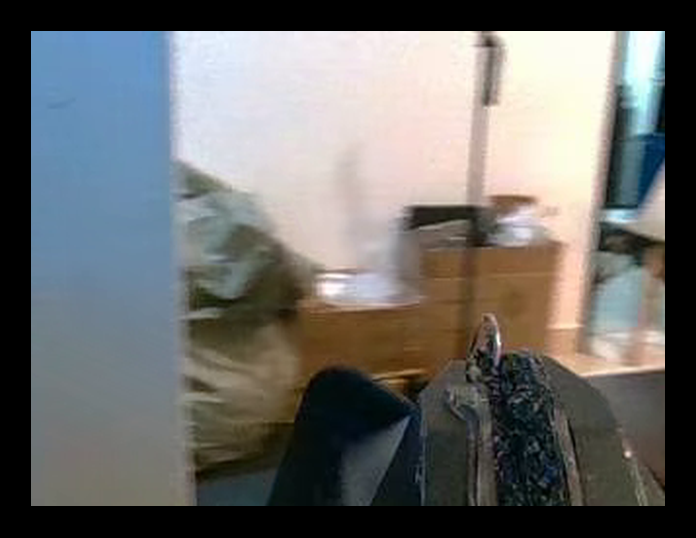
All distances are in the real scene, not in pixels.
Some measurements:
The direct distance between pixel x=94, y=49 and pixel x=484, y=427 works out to 10.3 in.
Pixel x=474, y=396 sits 3.4 in from the camera.
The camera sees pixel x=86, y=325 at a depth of 12.5 in.
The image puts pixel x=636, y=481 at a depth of 3.0 in.
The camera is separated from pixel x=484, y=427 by 3.2 in.
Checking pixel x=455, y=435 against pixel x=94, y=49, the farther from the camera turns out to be pixel x=94, y=49.
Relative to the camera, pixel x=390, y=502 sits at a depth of 3.0 in.
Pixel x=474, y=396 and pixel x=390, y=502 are 0.7 in apart.
